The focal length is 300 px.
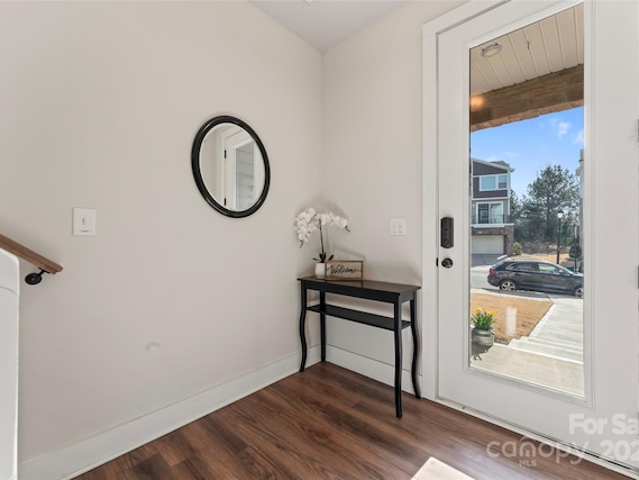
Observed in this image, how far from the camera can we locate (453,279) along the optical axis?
184 cm

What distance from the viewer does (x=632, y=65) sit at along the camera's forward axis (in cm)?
129

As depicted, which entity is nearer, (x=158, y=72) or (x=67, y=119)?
(x=67, y=119)

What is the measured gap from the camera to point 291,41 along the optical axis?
235 centimetres

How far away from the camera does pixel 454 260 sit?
1832mm

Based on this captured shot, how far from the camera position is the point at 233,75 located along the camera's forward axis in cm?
199

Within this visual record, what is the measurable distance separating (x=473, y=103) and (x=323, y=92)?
4.22 ft

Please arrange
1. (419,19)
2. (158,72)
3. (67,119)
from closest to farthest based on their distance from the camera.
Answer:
(67,119), (158,72), (419,19)

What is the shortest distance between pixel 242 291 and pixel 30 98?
4.56 feet

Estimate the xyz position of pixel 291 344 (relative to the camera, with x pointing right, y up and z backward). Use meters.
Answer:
(-0.21, -0.81, -2.35)

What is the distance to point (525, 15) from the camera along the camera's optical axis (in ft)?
5.15

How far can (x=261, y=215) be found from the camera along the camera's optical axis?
2.15 meters

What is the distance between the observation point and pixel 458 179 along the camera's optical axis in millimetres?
1810

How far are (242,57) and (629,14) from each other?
6.67 ft

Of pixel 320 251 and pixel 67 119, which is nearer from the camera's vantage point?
pixel 67 119

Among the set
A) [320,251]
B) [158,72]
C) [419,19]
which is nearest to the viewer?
[158,72]

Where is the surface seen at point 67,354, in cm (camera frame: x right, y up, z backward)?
(-114, -52, -140)

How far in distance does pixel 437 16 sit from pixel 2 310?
2.42m

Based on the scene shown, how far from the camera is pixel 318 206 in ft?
8.41

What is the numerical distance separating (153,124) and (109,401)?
4.68 ft

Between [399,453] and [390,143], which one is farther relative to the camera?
[390,143]

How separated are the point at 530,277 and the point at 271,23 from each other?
2393 millimetres

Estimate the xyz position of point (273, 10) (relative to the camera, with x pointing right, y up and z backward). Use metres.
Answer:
(-0.32, 1.61, -2.14)
